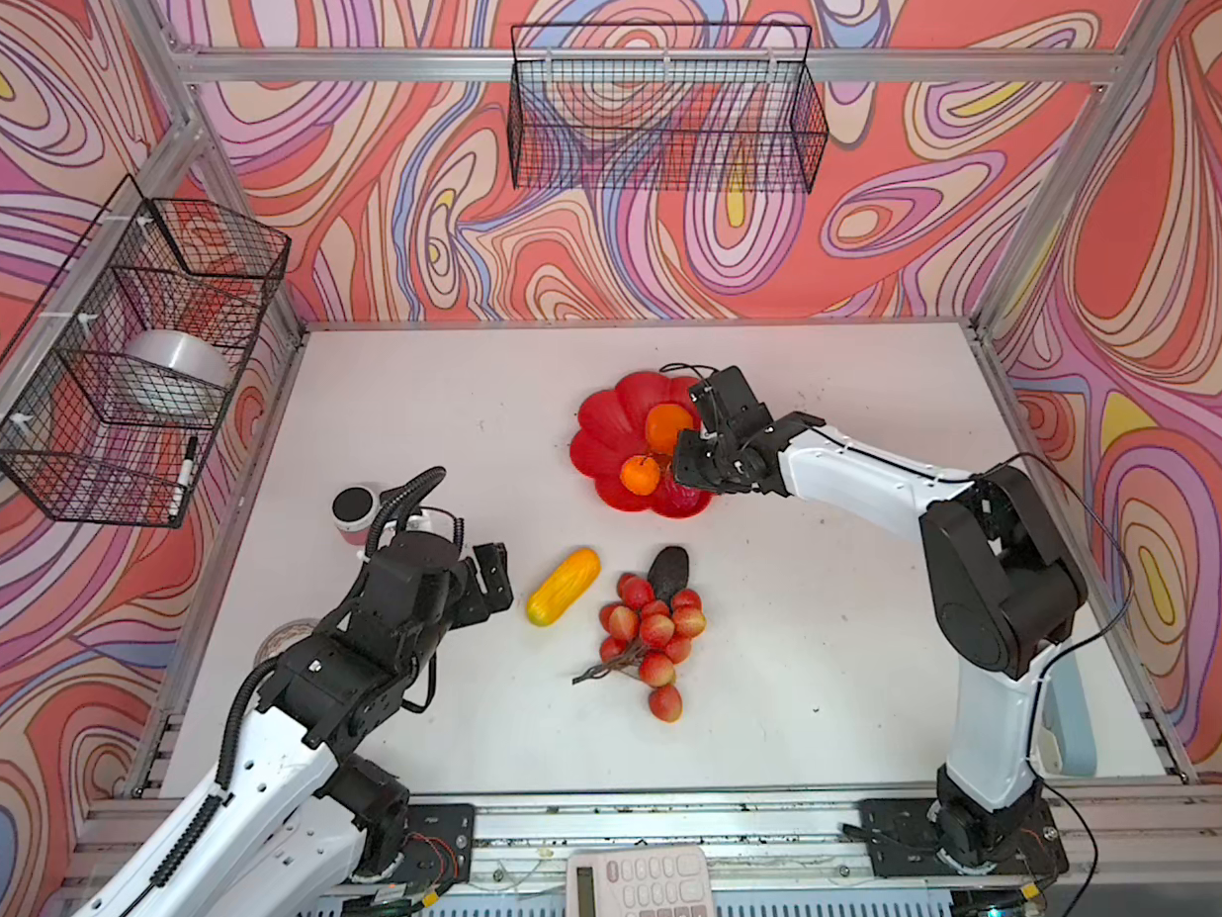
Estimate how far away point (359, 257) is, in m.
1.17
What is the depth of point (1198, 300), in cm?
82.3
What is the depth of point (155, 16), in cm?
86.3
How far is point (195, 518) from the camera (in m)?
0.99
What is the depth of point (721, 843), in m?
0.76
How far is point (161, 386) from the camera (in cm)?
72.0
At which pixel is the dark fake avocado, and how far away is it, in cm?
(667, 569), 90.9 cm
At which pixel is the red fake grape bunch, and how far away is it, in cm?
(643, 634), 80.9 cm
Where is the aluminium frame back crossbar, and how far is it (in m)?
(192, 67), 0.908 m
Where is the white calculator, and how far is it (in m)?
(648, 893), 0.701 m
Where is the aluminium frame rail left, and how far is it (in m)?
(182, 159), 0.898 m
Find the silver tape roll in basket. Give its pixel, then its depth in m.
(166, 374), 0.712 m
